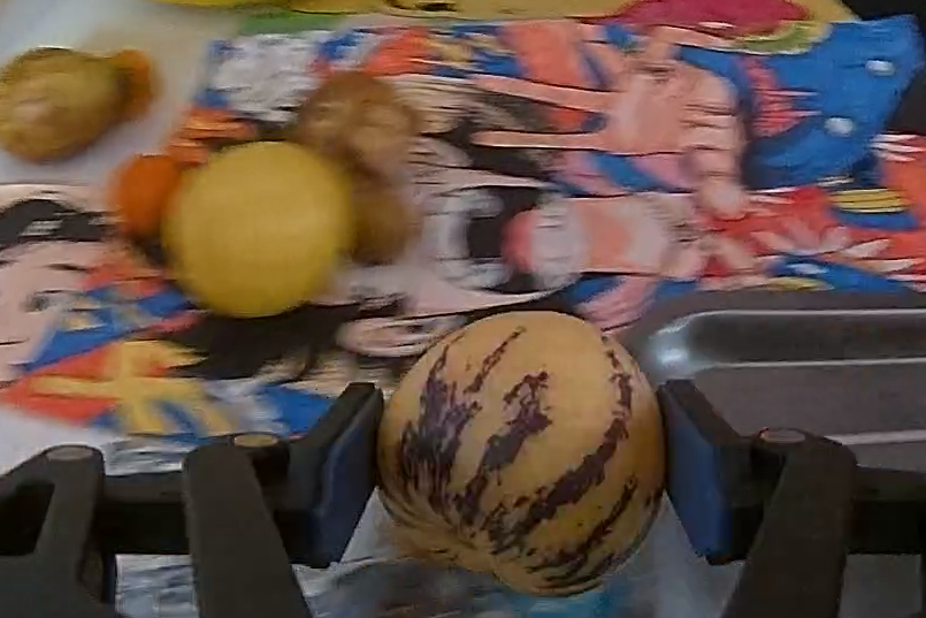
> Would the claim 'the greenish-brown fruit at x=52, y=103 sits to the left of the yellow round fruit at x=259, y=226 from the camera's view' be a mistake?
no
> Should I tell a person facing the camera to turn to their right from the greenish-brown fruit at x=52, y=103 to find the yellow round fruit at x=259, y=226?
no
